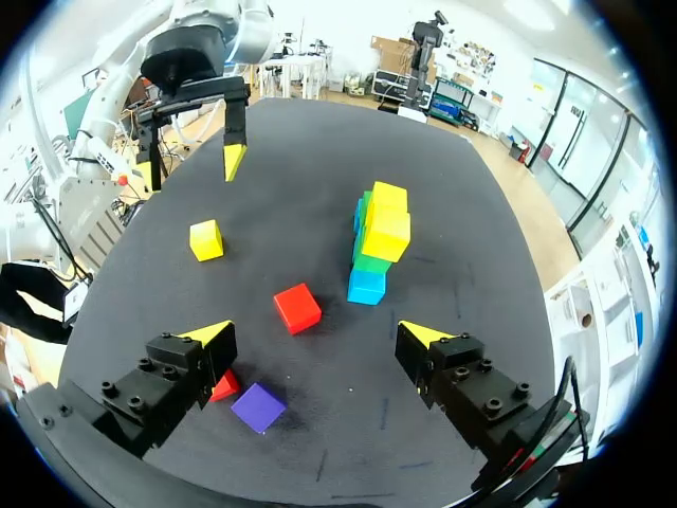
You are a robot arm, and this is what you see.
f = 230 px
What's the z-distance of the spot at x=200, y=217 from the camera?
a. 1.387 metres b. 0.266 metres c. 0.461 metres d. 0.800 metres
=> b
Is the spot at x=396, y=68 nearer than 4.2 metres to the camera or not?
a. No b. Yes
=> b
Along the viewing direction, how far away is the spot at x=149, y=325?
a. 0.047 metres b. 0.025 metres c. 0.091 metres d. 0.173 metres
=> d
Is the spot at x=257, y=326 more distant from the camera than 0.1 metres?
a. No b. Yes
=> b
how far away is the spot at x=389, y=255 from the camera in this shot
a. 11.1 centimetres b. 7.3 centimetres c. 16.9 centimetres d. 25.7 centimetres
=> c
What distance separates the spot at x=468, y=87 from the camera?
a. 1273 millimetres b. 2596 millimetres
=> b
